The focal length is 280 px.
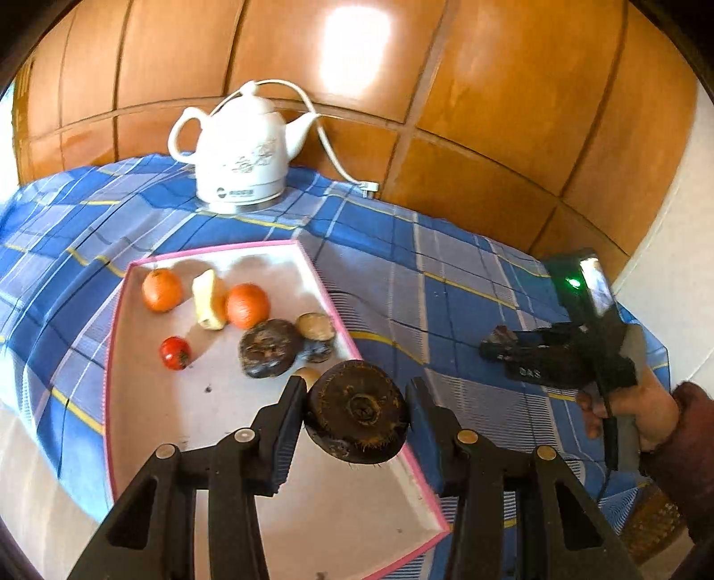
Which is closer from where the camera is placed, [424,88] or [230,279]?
[230,279]

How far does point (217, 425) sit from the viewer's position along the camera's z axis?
16.2cm

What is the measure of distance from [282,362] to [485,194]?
21.10 inches

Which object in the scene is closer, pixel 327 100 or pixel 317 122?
pixel 317 122

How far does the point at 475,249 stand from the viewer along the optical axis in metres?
0.474

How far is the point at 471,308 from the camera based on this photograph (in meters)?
0.346

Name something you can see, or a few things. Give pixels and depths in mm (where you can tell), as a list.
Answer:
- wooden panelled wall (491, 89)
- blue checked cloth (424, 277): 360 mm
- small red fruit (175, 353): 169 mm
- white electric kettle (243, 152): 304 mm
- dark brown round fruit (357, 411): 99 mm

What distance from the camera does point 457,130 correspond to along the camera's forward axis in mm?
416

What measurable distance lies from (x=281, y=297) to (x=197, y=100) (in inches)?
21.43

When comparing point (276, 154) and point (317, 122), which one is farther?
point (317, 122)

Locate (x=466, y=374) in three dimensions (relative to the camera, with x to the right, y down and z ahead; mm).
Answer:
(114, 65, 260)

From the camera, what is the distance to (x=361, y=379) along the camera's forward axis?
0.107 metres

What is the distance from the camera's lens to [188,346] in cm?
18.2

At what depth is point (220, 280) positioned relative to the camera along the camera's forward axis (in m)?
0.216

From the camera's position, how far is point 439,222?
512 millimetres

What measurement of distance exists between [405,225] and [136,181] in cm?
56.7

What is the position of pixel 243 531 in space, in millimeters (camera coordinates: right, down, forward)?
(-23, 45, 39)

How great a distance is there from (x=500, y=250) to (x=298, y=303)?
0.454 metres
